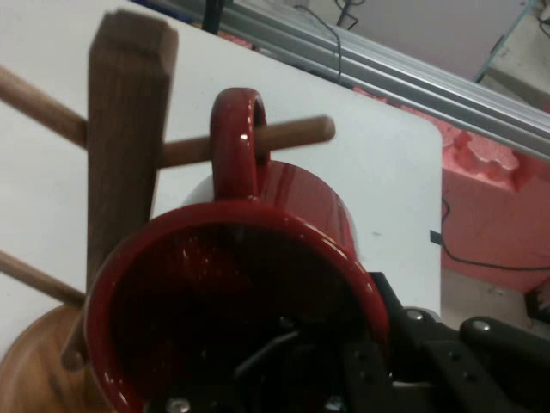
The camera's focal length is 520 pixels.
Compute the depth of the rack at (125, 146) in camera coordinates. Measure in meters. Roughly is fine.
0.18 m

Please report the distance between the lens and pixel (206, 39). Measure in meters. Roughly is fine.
0.71 m

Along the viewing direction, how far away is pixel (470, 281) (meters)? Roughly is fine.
1.45 m

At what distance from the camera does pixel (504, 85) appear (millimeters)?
2158 mm

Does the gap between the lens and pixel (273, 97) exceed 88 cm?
no

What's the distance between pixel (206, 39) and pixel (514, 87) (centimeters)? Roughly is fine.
183 cm

